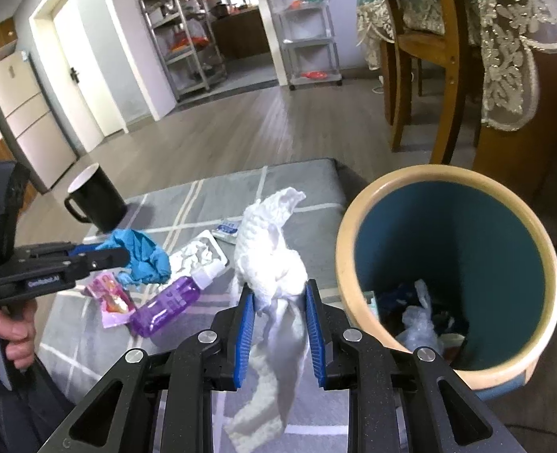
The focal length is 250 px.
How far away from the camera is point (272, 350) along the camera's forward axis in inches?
4.53

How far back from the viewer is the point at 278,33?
1.236 meters

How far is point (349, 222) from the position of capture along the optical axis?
235 millimetres

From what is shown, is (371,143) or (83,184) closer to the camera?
(83,184)

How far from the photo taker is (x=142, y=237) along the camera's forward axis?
0.205 metres

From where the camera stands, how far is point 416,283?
0.986 feet

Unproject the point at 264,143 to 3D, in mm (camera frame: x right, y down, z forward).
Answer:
(-59, -343, 972)

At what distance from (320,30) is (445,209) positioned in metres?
1.524

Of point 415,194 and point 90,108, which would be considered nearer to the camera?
point 415,194

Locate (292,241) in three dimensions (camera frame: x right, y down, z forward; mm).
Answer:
(16, 17, 279)

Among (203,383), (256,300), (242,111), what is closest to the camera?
(203,383)

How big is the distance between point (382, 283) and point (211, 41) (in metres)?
2.763

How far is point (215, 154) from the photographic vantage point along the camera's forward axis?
1.015 metres

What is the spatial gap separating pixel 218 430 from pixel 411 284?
389mm

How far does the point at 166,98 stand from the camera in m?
1.884

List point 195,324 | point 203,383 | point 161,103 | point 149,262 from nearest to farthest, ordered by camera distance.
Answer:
point 203,383 < point 149,262 < point 195,324 < point 161,103

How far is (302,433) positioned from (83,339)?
310 mm

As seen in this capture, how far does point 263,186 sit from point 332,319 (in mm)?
294

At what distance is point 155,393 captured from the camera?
2.37 inches

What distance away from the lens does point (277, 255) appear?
119 mm

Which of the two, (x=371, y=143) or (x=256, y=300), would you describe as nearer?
(x=256, y=300)

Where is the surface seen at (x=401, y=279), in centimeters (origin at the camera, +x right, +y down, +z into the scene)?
(22.1, 9.5, 39.5)

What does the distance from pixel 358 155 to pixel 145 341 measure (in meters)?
0.777
